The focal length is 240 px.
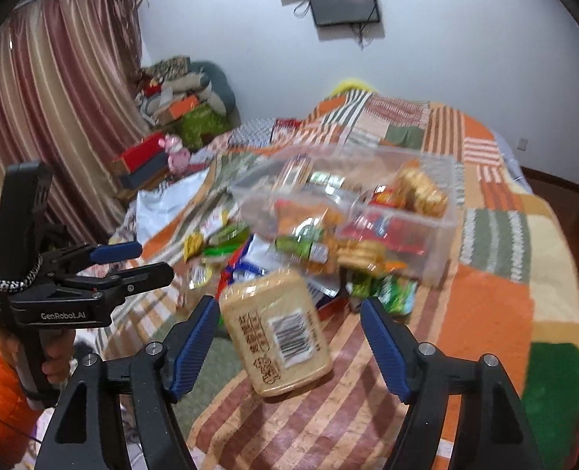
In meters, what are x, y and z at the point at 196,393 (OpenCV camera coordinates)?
(-0.073, 0.123, 0.148)

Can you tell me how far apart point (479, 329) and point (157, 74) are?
225.3cm

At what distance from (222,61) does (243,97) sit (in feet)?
1.157

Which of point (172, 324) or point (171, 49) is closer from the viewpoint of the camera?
point (172, 324)

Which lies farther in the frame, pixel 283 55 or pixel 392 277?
pixel 283 55

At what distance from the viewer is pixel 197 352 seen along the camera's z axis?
0.266 ft

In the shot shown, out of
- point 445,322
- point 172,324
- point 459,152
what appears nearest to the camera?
point 445,322

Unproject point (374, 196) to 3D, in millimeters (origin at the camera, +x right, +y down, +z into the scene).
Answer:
(106, -48, 288)

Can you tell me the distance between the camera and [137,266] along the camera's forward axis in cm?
35.7

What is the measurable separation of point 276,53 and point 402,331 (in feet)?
5.733

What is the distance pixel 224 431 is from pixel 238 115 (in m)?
1.972

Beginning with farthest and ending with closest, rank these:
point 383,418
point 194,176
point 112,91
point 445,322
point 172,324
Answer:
point 112,91
point 194,176
point 172,324
point 445,322
point 383,418

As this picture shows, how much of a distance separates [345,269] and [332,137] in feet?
1.494

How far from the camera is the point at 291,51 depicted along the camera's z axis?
1.244 m

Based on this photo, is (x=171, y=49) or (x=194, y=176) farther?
(x=171, y=49)

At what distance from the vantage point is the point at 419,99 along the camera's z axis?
3.903 feet

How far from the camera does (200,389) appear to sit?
151 millimetres

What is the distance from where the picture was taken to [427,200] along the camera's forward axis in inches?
7.55

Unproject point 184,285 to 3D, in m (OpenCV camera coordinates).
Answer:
(-0.100, 0.048, 0.212)

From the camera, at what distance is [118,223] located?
1.446 m

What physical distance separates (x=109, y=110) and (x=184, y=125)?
0.667 meters

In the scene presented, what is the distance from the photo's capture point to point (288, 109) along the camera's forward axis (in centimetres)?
157.6

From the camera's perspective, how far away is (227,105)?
1540 millimetres
